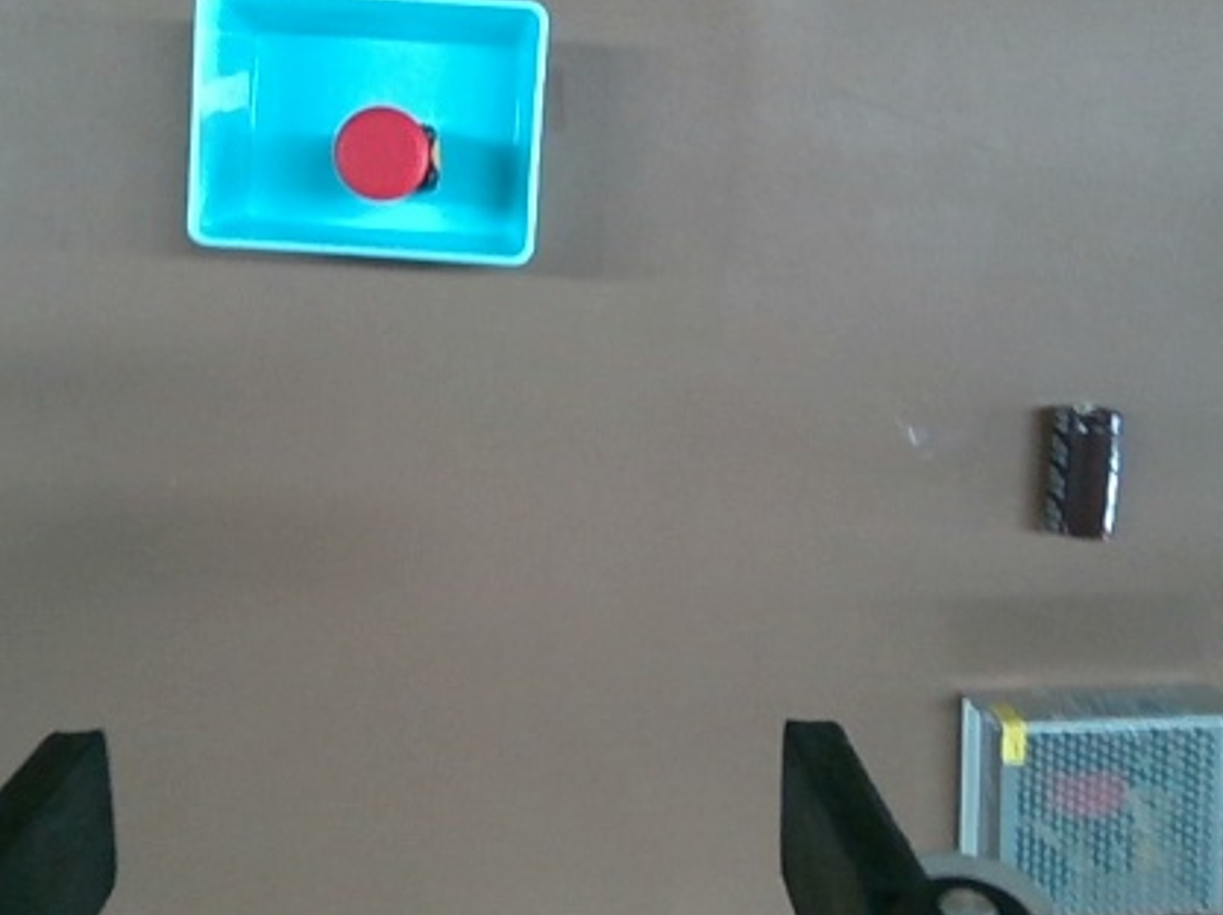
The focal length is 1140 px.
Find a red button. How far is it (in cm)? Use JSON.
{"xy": [379, 153], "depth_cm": 46.1}
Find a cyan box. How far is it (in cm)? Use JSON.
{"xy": [239, 107], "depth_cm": 51.2}
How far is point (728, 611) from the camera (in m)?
0.563
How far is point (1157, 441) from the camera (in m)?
0.559
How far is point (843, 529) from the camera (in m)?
0.561
